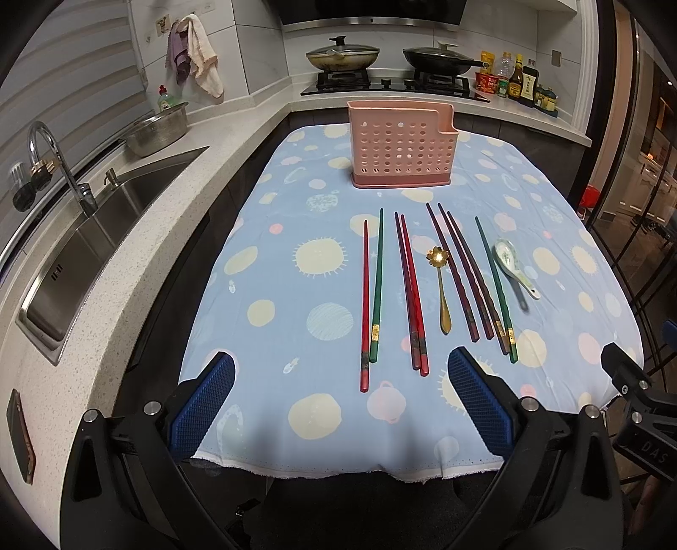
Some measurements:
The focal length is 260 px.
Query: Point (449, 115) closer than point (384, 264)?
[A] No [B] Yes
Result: A
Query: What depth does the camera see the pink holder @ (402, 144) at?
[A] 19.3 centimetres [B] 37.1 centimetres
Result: B
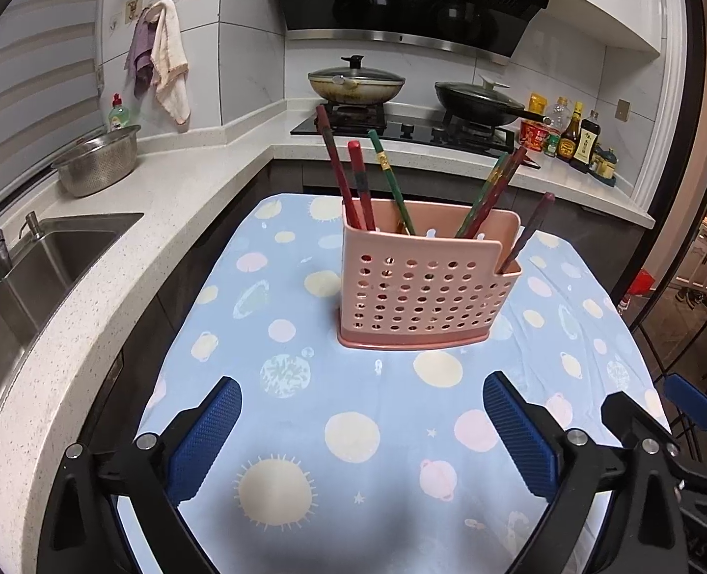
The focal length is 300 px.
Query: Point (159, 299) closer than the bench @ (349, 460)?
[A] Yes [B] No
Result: B
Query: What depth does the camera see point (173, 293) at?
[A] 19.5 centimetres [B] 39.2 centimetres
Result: B
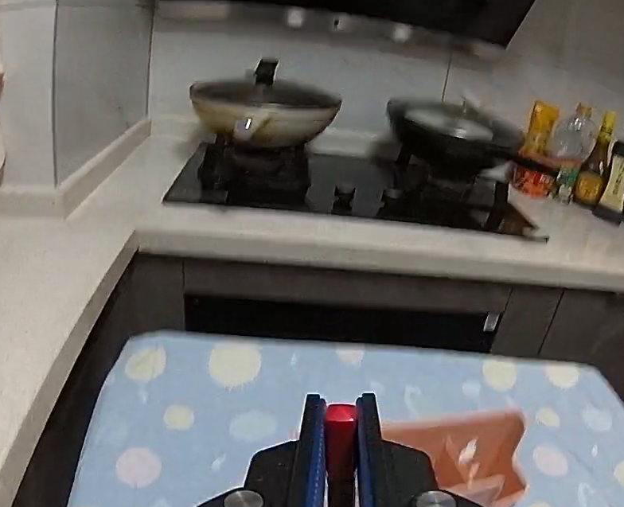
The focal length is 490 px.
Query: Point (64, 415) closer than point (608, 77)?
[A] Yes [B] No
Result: A
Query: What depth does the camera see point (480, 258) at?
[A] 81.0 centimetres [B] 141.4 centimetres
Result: A
